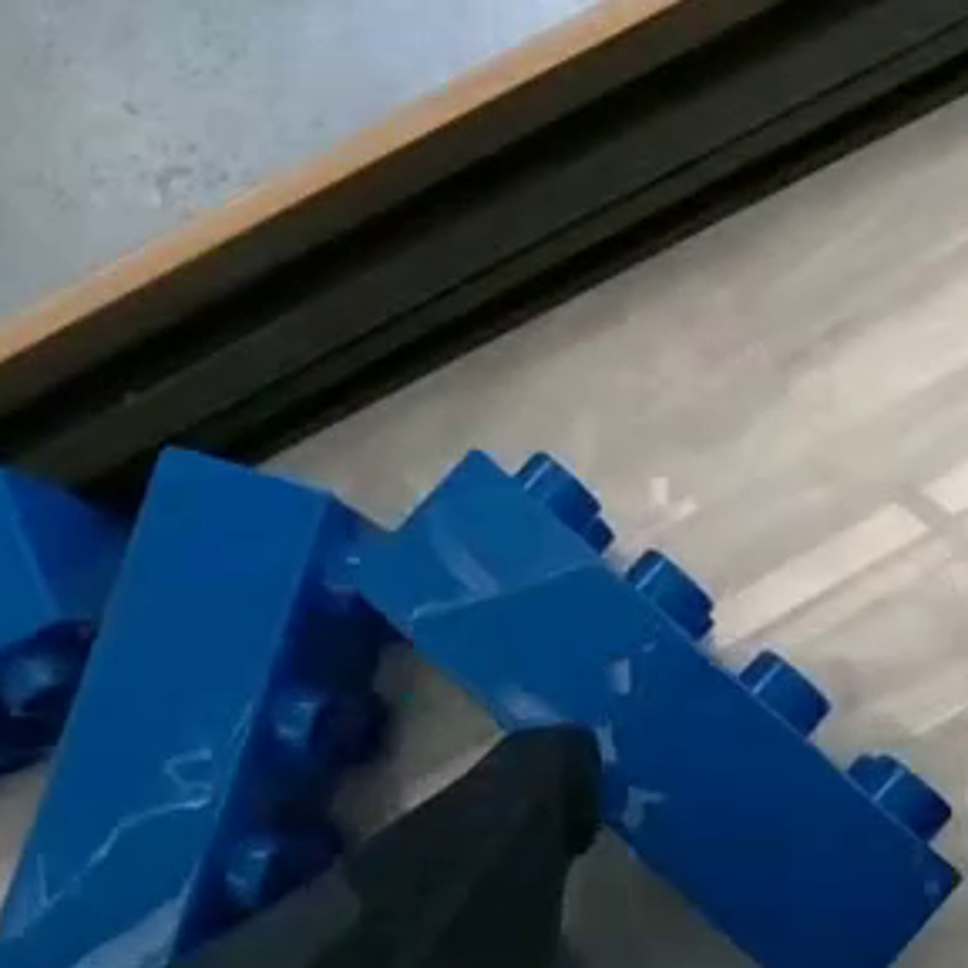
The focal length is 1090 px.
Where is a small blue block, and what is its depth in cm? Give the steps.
Location: (230, 710)
Endpoints: (73, 715), (324, 802)
Span in pixels = √((324 − 73)² + (802 − 715)²) = 266 px
Actual span ≈ 2.7 cm
Distance = focal length × actual span ÷ span in pixels = 1090 × 2.7 ÷ 266 = 11.1 cm
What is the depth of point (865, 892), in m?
0.104
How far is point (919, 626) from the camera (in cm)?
13.3
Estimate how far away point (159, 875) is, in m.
0.103
